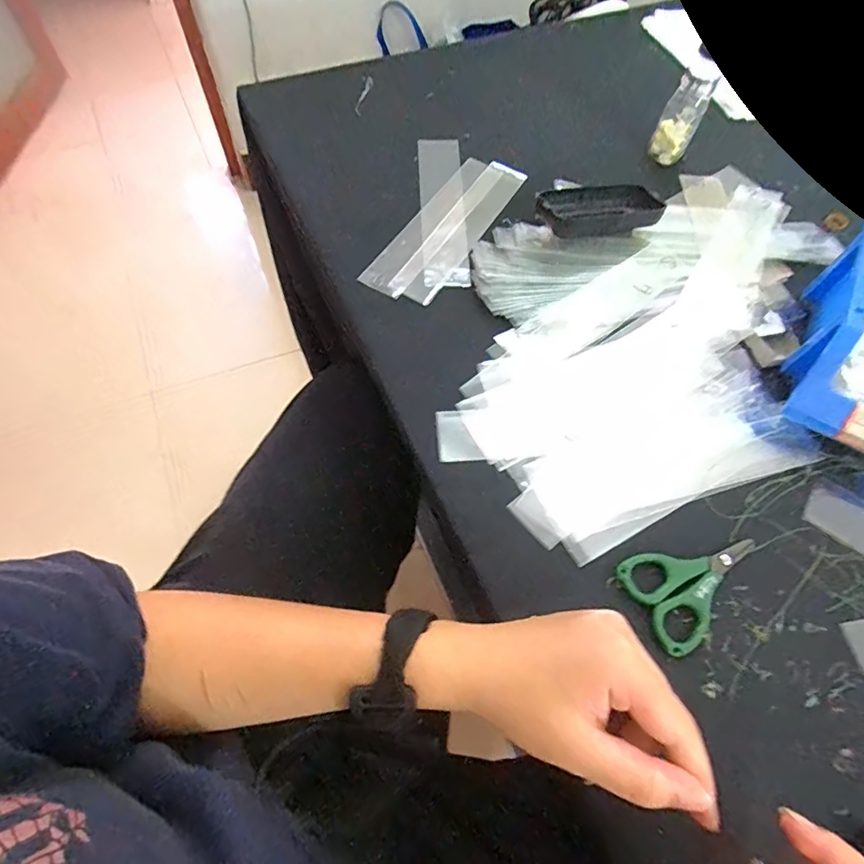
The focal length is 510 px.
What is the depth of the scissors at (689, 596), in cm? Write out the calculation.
Edges: (613, 578), (754, 544)
True size across the line of sight ≈ 9.3 cm
Apparent size = √((754 - 613)² + (578 - 544)²) = 145 px
Depth = focal length · true size / apparent size = 510 · 9.3 / 145 = 32.7 cm
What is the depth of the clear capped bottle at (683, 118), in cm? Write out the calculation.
Edges: (701, 78), (658, 164)
True size across the line of sight ≈ 9.4 cm
Apparent size = √((701 - 658)² + (164 - 78)²) = 96 px
Depth = focal length · true size / apparent size = 510 · 9.4 / 96 = 49.9 cm
